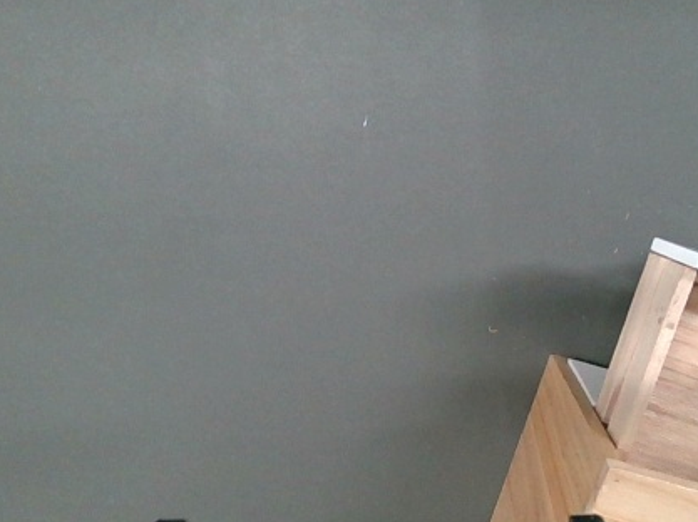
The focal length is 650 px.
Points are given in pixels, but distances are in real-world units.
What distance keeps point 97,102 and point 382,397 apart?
13.37 inches

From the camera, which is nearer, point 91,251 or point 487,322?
point 487,322

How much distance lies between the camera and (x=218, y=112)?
54.9 centimetres

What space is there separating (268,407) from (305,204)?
186 mm

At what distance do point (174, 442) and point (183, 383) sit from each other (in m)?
0.06

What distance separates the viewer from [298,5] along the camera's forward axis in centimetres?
52.6

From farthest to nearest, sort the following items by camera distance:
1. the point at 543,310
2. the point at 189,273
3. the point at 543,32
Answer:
the point at 189,273 > the point at 543,310 > the point at 543,32

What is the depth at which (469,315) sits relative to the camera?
550 millimetres

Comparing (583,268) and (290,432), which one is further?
(290,432)

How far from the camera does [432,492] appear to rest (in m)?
0.58

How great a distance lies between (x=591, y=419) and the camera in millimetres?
411

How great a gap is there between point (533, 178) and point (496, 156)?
0.04 m

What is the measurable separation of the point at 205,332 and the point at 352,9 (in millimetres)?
295

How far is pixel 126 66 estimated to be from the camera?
552 millimetres

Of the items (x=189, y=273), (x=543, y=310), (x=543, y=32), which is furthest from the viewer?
(x=189, y=273)

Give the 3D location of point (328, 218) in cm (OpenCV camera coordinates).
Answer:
(-1.6, -3.5, 55.2)

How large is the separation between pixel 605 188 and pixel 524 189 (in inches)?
2.59

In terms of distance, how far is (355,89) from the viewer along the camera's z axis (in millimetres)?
531

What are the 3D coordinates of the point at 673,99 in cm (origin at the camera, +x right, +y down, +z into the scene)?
(25.7, -12.9, 49.8)

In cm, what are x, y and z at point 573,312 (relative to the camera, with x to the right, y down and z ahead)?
(19.2, 4.3, 53.8)

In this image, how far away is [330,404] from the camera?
0.58 meters

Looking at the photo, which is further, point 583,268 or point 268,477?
point 268,477

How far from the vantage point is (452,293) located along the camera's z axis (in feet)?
1.80
